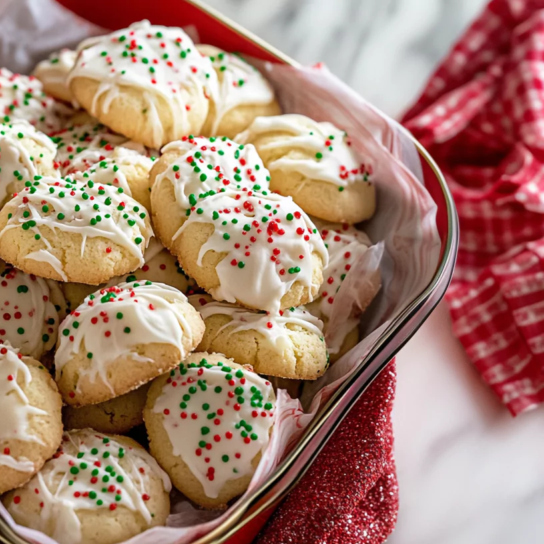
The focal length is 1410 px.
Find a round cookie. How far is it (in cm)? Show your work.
Position in the image: (93, 495)
Edge pixels: (5, 505), (168, 481)
Size in pixels = √((168 − 5)² + (505 − 481)²) = 165 px
True size ≈ 5.4 cm
Distance from the camera = focal length × true size ÷ size in pixels = 1410 × 5.4 ÷ 165 = 46.1 cm
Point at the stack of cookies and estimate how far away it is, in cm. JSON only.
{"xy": [96, 272], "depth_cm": 48.5}
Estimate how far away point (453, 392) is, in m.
0.586
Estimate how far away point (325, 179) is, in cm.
52.7
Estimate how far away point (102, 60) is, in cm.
55.1
